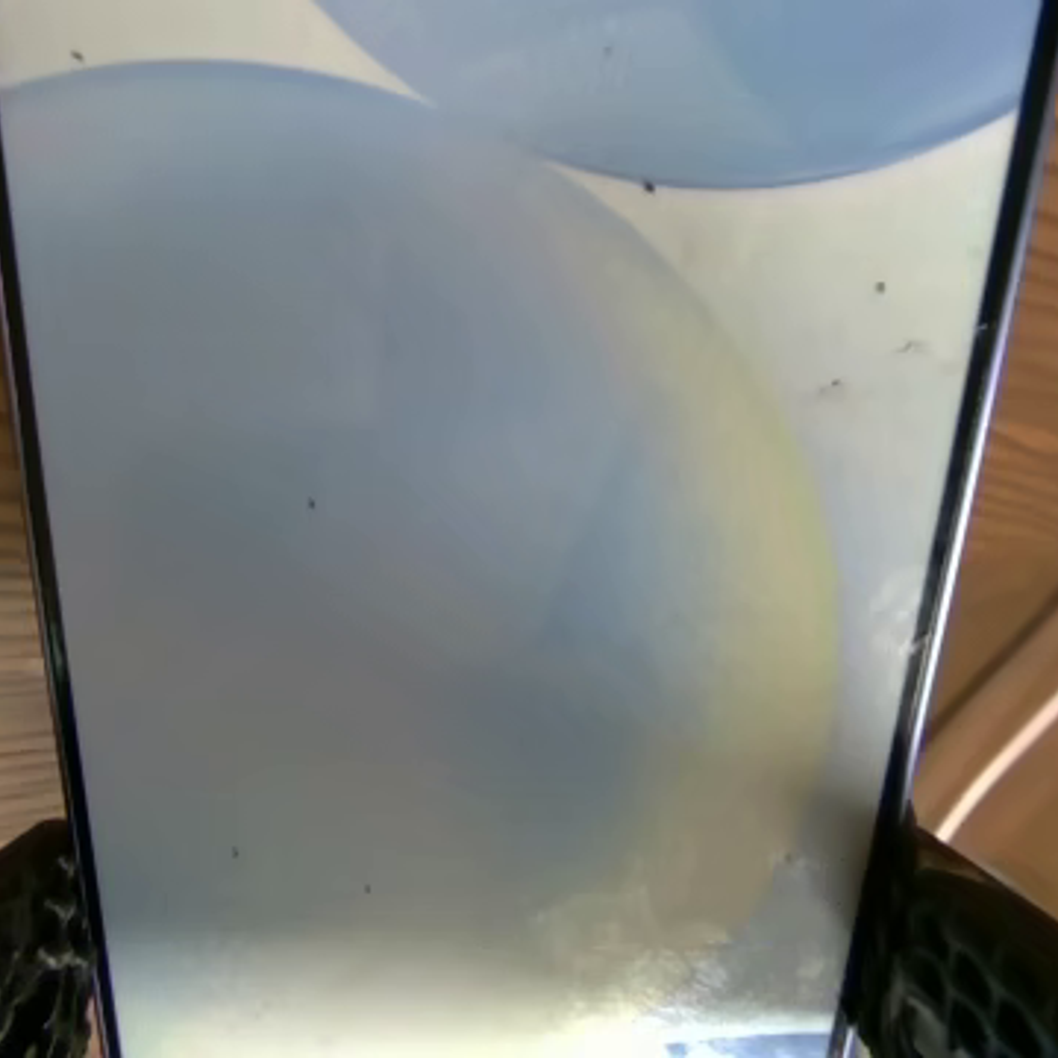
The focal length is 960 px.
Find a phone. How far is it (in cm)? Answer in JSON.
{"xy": [506, 283], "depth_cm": 6.6}
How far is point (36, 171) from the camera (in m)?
0.06
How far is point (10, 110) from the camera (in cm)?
6.2
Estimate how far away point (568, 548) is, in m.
0.07
